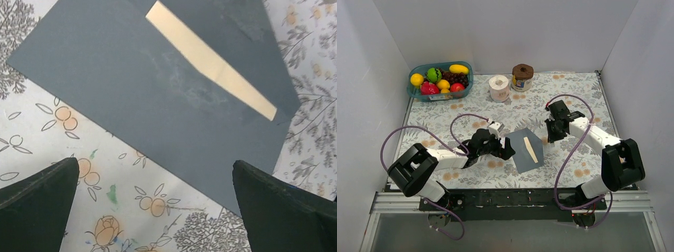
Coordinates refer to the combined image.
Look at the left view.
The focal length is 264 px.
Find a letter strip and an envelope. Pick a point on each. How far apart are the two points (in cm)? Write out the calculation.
Letter strip: at (210, 71), depth ≈ 21.9 cm
Envelope: at (115, 71), depth ≈ 18.4 cm
Difference in the image plane ≈ 7.4 cm
Depth difference = 21.9 - 18.4 = 3.5 cm
Total distance = sqrt(difference in the image plane^2 + depth difference^2) = sqrt(7.4^2 + 3.5^2) = 8.2 cm
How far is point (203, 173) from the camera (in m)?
0.21
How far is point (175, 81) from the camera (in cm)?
20.3
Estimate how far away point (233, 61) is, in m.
0.23
